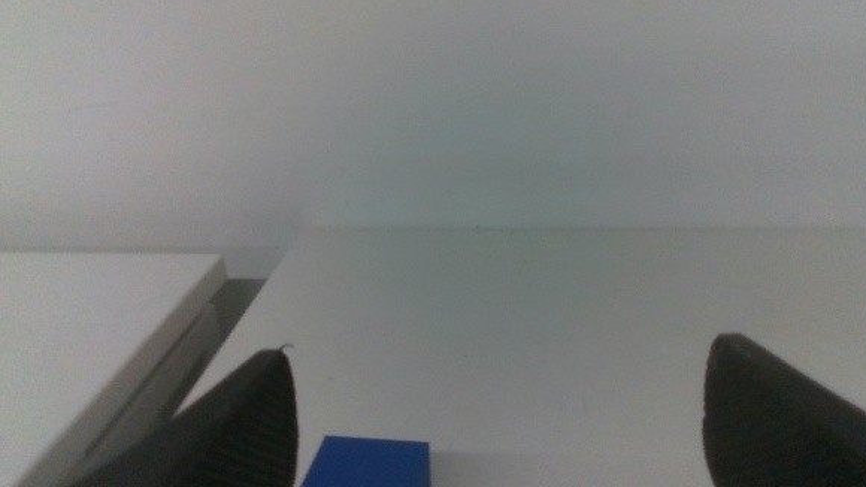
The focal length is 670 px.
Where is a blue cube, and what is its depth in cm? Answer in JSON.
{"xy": [356, 462], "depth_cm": 30.4}
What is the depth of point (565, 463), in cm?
37.5
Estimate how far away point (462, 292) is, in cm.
55.4
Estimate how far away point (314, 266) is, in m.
0.603
